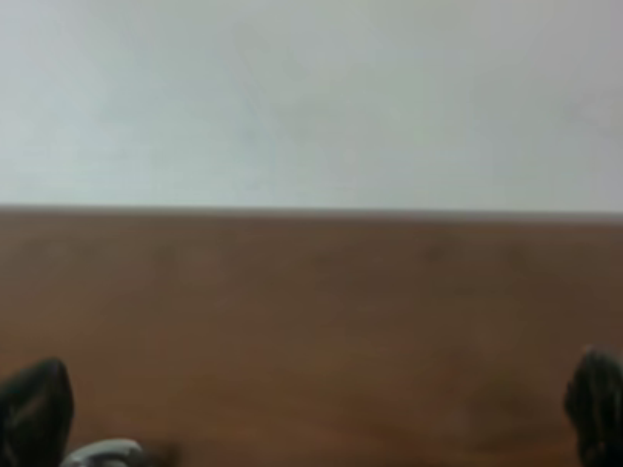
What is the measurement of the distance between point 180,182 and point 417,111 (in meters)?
0.332

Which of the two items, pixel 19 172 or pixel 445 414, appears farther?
pixel 19 172

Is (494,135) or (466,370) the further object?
(494,135)

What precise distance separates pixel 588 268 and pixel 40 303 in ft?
1.947

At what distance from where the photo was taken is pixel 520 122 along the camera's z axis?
555 millimetres

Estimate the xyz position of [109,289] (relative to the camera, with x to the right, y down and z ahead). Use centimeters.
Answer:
(-22.8, 6.3, 56.5)

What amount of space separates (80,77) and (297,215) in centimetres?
32.8

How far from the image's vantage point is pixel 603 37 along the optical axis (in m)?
0.493

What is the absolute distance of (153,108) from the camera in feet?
2.082

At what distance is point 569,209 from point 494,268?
0.153 m

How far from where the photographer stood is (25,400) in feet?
0.265

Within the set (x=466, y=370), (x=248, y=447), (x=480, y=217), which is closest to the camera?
(x=248, y=447)

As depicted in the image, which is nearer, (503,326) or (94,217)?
(503,326)

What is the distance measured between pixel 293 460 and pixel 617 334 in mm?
304

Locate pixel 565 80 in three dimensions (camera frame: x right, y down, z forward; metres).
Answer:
(0.269, -0.162, 0.522)

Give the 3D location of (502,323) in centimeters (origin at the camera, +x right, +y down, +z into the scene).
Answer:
(17.8, 8.4, 46.5)

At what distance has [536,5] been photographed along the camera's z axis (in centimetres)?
48.8

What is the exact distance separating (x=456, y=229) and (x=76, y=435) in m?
0.446

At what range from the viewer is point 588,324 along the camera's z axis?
1.488 feet

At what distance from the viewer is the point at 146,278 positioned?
575 mm

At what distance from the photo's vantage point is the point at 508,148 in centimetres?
57.5

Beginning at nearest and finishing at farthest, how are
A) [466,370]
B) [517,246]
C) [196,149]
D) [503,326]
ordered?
[466,370] → [503,326] → [517,246] → [196,149]

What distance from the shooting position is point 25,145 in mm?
707
